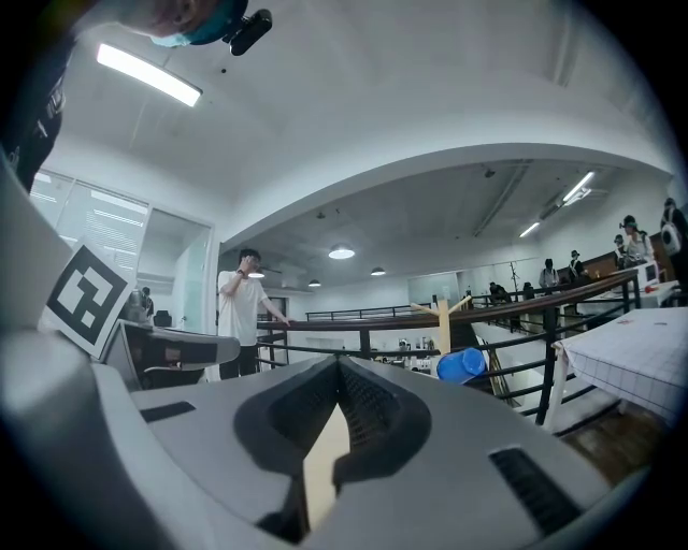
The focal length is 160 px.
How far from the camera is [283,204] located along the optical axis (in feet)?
5.18

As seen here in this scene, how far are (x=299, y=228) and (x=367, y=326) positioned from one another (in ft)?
12.79

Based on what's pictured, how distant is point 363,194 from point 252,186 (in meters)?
2.28

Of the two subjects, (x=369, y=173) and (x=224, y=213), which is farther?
(x=224, y=213)

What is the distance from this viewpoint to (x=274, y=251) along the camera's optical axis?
5.57m

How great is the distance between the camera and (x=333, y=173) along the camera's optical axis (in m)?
1.33

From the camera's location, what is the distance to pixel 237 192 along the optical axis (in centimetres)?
222.1

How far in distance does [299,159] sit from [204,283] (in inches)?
78.40

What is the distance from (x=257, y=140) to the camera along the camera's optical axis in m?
1.77

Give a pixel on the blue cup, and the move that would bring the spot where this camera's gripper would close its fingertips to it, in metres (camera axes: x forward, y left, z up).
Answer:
[460,365], offset (0.107, -0.206, -0.091)

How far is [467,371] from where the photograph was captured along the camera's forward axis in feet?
0.66

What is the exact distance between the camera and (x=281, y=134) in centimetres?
181.9

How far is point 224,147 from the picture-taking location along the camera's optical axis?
68.32 inches

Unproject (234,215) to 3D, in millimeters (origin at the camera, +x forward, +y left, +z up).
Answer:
(2098, 1585, 952)

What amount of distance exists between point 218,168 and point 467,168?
15.234 feet

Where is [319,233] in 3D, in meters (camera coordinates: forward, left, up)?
(4.758, 0.627, 1.356)

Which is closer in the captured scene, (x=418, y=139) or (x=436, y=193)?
(x=418, y=139)

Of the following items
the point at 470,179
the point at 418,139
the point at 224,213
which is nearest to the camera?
the point at 418,139
